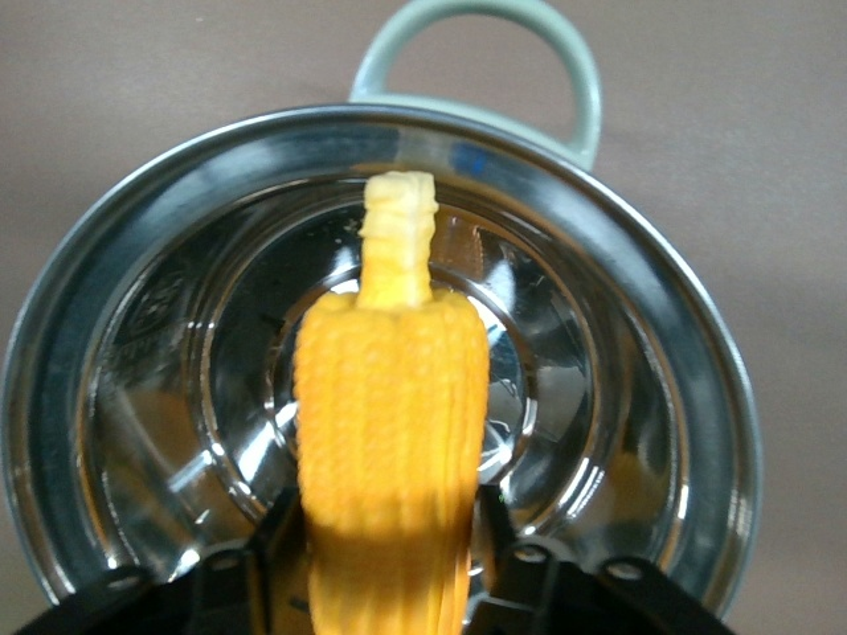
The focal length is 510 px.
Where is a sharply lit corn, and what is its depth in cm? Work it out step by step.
Position in the image: (385, 437)
Edge pixels: (298, 403), (486, 403)
Size in pixels = 486 − 298 = 188 px
Real size ≈ 5.3 cm
Depth = focal length × real size / size in pixels = 510 × 5.3 / 188 = 14.4 cm
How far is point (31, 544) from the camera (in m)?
0.172
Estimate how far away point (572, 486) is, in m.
0.227
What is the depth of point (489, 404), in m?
0.253
